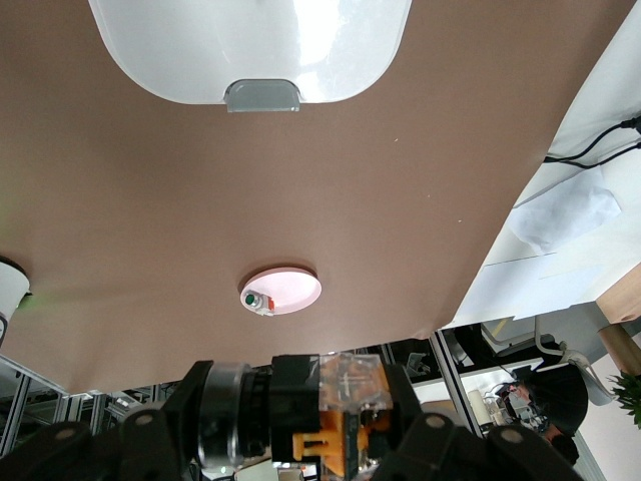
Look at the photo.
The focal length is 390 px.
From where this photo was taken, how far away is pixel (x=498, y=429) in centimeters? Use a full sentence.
The photo places pixel (x=498, y=429) at a depth of 10.8 centimetres.

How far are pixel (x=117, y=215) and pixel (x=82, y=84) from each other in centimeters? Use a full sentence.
distance from pixel (x=117, y=215) to pixel (x=82, y=84) is roughly 22.7 centimetres

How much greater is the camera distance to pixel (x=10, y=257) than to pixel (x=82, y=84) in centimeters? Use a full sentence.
Pixel (x=10, y=257) is more remote from the camera than pixel (x=82, y=84) by 19.7 centimetres.

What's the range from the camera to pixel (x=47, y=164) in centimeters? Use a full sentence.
Pixel (x=47, y=164) lies at roughly 52.2 centimetres from the camera.

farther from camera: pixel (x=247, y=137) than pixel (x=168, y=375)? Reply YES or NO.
NO

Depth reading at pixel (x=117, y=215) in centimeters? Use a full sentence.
From the viewpoint of this photo, pixel (x=117, y=215) is 62.0 centimetres away.

